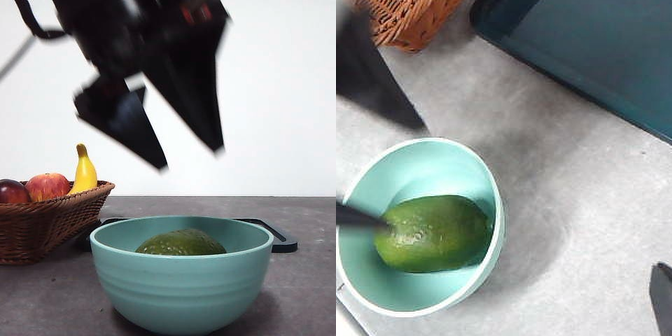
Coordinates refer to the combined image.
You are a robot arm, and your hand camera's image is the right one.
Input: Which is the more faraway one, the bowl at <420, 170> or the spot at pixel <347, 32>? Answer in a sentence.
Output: Checking the bowl at <420, 170> against the spot at pixel <347, 32>, the farther from the camera turns out to be the bowl at <420, 170>.
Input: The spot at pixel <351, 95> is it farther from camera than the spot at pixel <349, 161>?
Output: no
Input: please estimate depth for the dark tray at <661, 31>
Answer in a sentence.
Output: Along the camera's viewing axis, the dark tray at <661, 31> is 0.38 m out.
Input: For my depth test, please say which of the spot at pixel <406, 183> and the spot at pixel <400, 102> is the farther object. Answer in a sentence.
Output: In terms of distance to the camera, between the spot at pixel <406, 183> and the spot at pixel <400, 102> the larger belongs to the spot at pixel <406, 183>.
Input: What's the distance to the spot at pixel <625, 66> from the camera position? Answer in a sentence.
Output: Measured from the camera, the spot at pixel <625, 66> is 0.37 m away.
